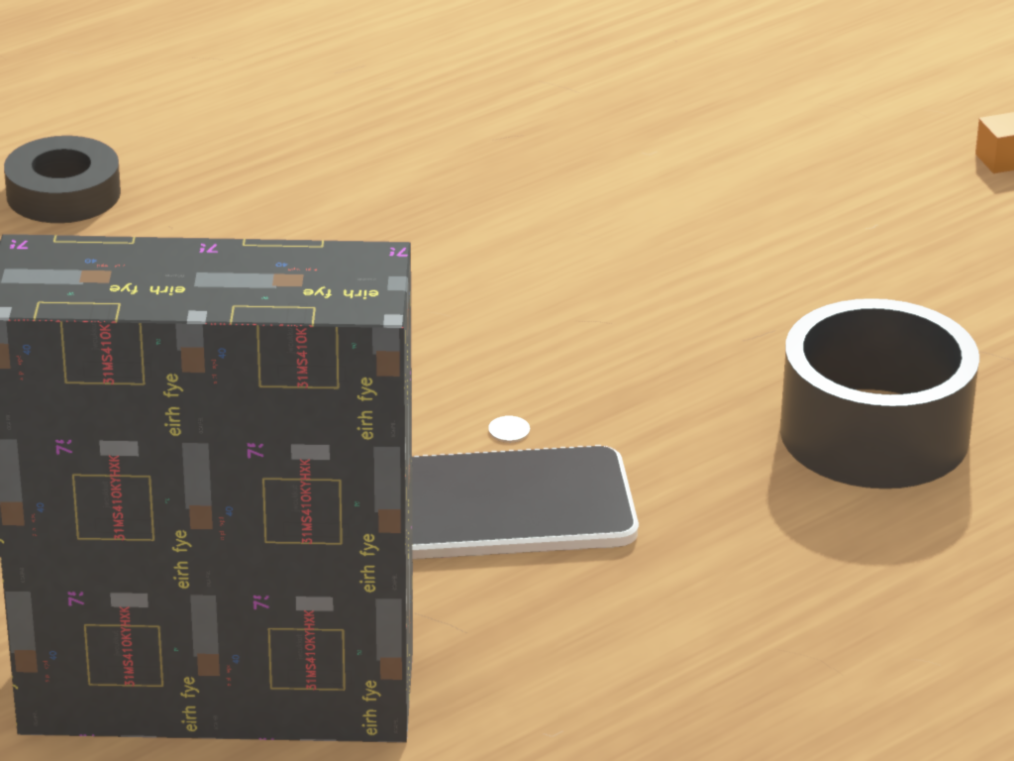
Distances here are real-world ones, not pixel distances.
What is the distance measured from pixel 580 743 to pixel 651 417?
9.74 inches

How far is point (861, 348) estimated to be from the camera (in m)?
1.561

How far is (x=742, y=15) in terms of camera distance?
6.255ft

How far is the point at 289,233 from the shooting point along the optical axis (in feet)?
5.551

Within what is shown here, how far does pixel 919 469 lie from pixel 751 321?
0.159m

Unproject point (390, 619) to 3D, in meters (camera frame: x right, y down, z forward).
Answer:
(-0.048, 0.098, 1.311)

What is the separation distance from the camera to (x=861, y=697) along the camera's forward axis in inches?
54.24

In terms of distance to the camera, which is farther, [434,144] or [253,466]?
[434,144]

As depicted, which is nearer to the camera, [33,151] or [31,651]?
[31,651]

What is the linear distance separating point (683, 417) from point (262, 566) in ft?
1.055

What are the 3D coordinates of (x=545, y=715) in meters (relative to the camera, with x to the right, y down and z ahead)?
(0.016, 0.144, 1.365)

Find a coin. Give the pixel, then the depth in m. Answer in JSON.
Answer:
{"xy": [509, 429], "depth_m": 1.539}

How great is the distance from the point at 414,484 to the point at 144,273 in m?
0.267

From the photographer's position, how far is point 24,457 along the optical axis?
126.8cm

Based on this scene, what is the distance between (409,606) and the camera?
1346 millimetres

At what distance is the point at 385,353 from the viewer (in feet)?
4.061

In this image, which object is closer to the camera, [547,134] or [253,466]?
[253,466]

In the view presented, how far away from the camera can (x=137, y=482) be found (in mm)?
1274
